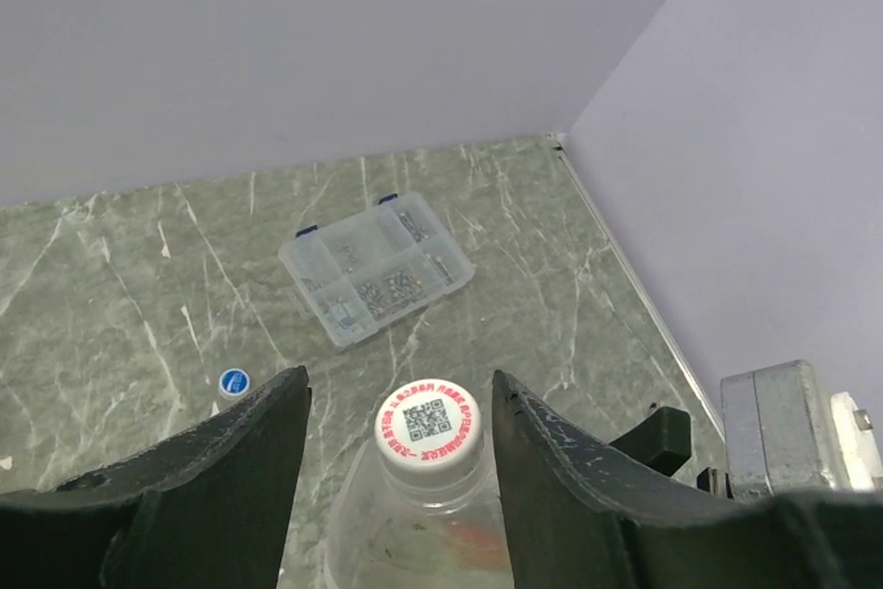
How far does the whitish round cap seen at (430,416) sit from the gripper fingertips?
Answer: The Euclidean distance from the gripper fingertips to the whitish round cap seen at (430,416) is 1.3 centimetres.
